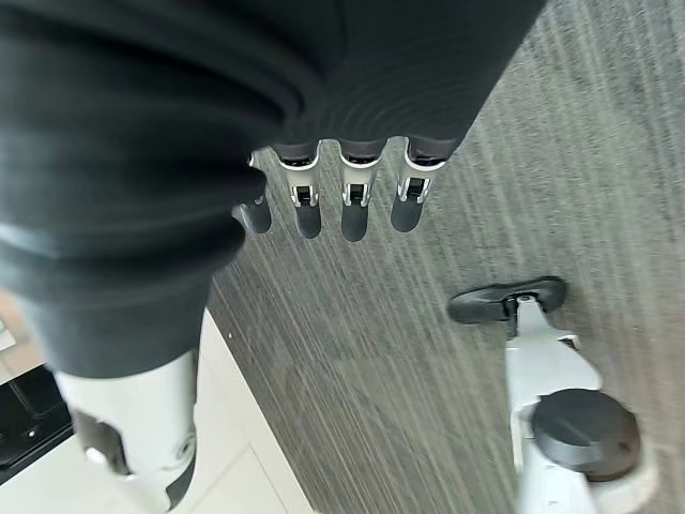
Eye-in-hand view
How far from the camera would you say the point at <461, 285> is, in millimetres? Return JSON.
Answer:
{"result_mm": 664}
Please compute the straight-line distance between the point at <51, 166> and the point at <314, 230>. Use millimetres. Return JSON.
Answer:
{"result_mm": 138}
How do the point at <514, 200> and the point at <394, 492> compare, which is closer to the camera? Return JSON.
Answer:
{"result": "point at <514, 200>"}
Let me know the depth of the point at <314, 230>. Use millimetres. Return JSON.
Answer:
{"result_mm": 180}
